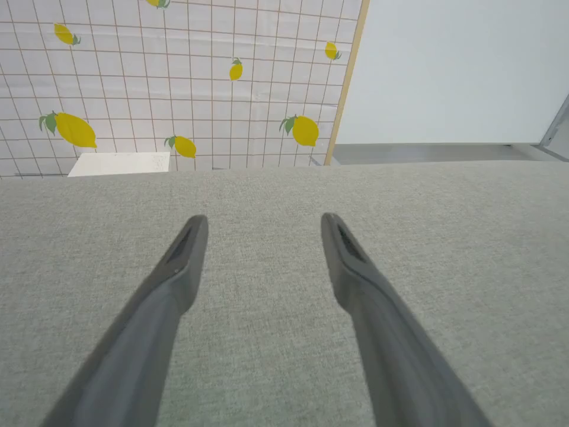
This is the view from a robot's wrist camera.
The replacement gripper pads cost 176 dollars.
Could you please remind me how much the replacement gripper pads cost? The replacement gripper pads cost 176 dollars.
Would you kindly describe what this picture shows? Two dark gripper fingers reach over a plain grey surface, with a white grid-patterned backdrop decorated with yellow lemons behind it and a plain pale area to the right.
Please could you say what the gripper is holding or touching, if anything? The gripper isn't holding anything, as there is nothing between its fingers.
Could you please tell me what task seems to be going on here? No particular task is evident, as the open gripper is simply poised over a bare grey surface.
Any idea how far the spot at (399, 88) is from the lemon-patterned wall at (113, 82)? It's about 91.8 cm.
